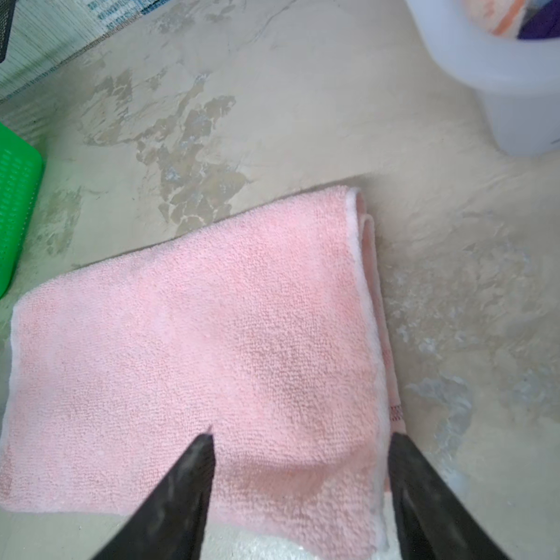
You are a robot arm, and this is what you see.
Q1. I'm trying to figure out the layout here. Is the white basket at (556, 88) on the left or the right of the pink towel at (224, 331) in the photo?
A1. Right

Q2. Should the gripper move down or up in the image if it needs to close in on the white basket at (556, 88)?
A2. Up

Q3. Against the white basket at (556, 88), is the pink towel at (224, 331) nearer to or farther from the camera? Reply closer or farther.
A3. Farther

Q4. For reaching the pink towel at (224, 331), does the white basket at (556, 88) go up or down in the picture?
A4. Down

